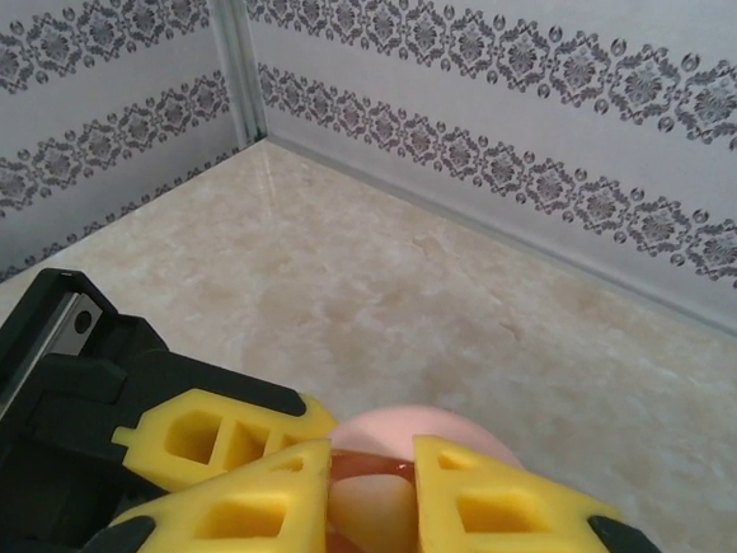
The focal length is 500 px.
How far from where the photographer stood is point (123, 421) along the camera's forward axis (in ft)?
0.337

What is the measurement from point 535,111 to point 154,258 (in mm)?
475

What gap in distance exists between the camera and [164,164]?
77.5 cm

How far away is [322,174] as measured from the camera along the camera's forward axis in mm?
733

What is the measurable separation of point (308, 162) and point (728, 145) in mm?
526

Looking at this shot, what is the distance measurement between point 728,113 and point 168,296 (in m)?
0.574

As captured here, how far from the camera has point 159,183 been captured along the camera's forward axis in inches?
30.74

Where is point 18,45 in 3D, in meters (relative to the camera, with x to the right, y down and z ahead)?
(-0.399, -0.264, 0.563)

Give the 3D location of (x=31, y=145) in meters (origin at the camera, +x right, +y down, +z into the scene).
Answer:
(-0.421, -0.163, 0.618)

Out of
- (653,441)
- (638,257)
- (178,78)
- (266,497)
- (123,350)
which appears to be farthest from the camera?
(178,78)

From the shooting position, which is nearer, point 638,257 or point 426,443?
point 426,443

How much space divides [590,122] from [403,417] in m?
0.486

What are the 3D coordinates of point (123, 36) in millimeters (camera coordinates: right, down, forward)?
(-319, -314, 646)

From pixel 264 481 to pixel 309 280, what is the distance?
0.505 metres

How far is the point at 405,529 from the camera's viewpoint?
0.270 feet

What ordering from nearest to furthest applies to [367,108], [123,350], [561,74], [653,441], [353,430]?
[353,430], [123,350], [653,441], [561,74], [367,108]

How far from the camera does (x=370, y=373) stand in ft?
1.575

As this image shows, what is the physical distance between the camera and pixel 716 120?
42.4 centimetres

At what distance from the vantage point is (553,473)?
0.402 meters

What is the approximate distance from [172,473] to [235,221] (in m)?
0.590

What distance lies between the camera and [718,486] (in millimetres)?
389

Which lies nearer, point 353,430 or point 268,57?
point 353,430

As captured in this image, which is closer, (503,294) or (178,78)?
(503,294)
